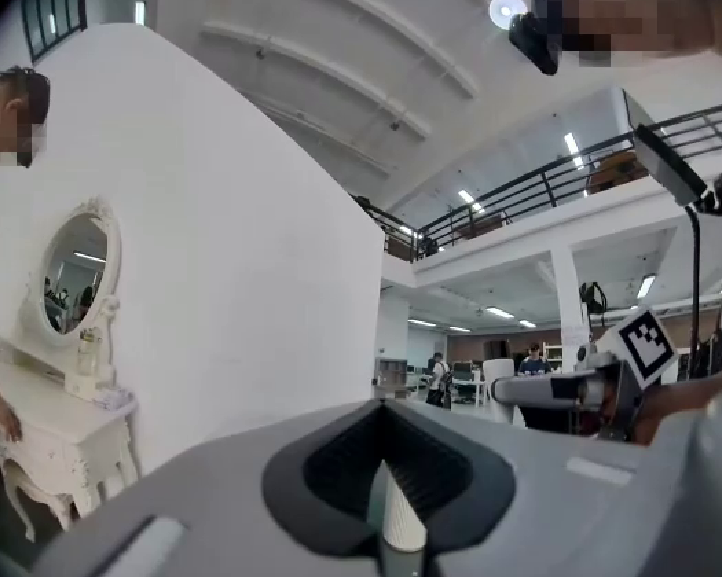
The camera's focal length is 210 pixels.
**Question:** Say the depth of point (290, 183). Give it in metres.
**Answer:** Roughly 1.251 m from the viewpoint.

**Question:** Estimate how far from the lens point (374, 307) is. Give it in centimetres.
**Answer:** Somewhere near 139.5 cm.

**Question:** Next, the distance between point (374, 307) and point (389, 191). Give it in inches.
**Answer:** About 188.7 in, straight-line.

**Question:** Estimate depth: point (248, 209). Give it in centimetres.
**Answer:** I'd say 108.2 cm.

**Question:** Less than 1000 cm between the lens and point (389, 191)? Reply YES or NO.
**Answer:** YES

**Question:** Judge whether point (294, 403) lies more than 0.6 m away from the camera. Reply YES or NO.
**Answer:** YES

